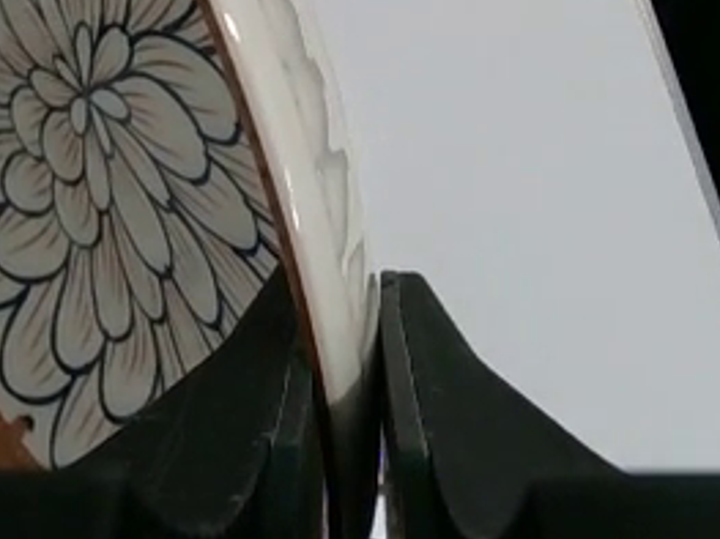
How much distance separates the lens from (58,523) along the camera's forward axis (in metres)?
0.04

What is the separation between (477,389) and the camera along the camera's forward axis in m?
0.10

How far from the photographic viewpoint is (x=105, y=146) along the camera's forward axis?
0.20 meters

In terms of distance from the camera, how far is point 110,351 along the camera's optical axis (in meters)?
0.22

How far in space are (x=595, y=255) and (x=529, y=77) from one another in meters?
0.10

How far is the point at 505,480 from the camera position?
0.08 m

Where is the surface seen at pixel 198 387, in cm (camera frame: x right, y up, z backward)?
(-1.5, -1.1, -10.1)

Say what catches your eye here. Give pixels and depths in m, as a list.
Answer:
- floral plate (17, 69): 0.212 m

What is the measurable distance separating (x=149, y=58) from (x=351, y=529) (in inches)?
3.82

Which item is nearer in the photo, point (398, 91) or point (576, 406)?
point (398, 91)

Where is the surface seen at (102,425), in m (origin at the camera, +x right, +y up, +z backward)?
(-0.053, -0.032, -0.227)

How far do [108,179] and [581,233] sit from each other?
0.37 meters

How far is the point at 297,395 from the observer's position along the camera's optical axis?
10.4cm

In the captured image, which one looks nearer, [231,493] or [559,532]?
[559,532]

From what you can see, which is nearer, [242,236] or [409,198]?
[242,236]

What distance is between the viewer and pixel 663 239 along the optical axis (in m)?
0.57

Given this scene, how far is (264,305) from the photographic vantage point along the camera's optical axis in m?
0.12

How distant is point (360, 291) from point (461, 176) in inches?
15.71
